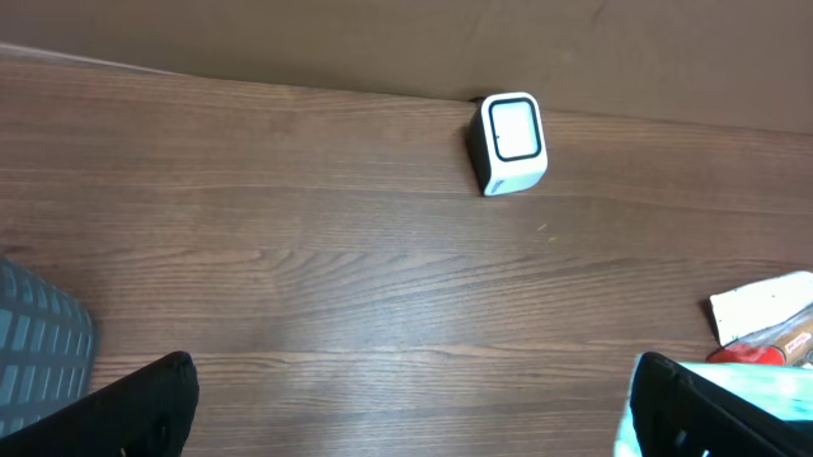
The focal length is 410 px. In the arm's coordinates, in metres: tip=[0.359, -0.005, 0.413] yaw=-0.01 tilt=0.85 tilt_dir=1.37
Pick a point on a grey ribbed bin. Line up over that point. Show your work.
Grey ribbed bin: at (48, 343)
Spot straight below the gripper: (327, 385)
Gap right in the image: about -0.239 m
Gap up in the image: about 0.029 m
Image right, in the arm's axes = (cos(yaw), sin(yaw)) = (cos(-0.01), sin(-0.01)) = (1.000, -0.010)
Image up, in the arm's axes = (-sin(yaw), cos(yaw)) = (0.010, 1.000)
Move = gap right * image right + gap up * image up = -0.239 * (1.000, -0.010) + 0.029 * (0.010, 1.000) = (-0.239, 0.031) m
New position = tip + move = (0.359, -0.005) + (-0.239, 0.031) = (0.120, 0.026) m
Distance to move = sqrt((-0.239)^2 + 0.031^2) = 0.241 m
Already lined up (within 0.02 m)? 0.241 >= 0.02, so no
